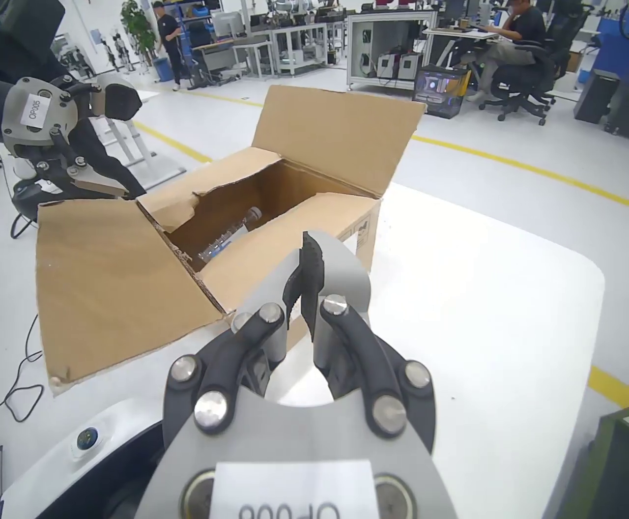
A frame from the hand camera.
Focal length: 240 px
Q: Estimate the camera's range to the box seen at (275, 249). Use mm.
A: 270 mm
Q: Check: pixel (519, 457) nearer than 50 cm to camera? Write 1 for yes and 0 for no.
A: 1
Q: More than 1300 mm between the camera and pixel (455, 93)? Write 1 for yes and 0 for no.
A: 1
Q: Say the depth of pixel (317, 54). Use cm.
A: 450.1 cm
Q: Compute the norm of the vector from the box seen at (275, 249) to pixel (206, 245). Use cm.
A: 22.0 cm
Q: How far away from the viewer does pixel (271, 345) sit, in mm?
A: 82 mm
